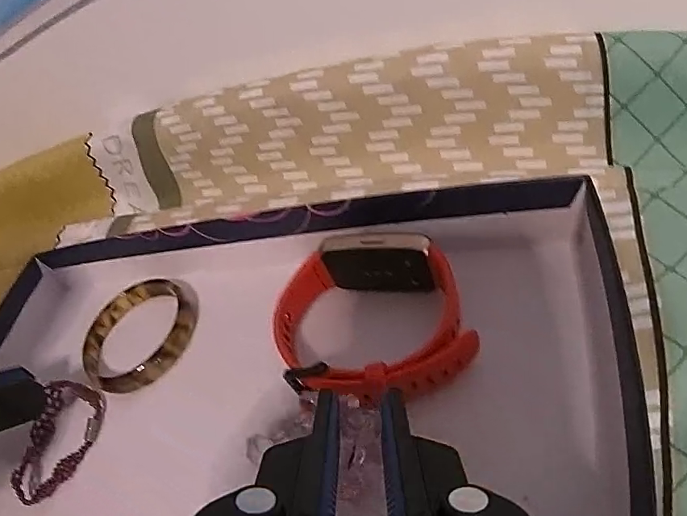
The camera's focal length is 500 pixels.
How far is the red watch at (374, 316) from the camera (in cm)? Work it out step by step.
Actual size: about 6.6 cm
Opposite edges: (274, 336), (459, 300)
Size in pixels = sqrt((459 - 274)^2 + (336 - 300)^2) = 188 px
Depth = focal length * actual size / size in pixels = 500 * 6.6 / 188 = 17.6 cm
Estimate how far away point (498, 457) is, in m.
0.14
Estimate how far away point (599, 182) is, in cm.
18.9
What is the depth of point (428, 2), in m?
0.23
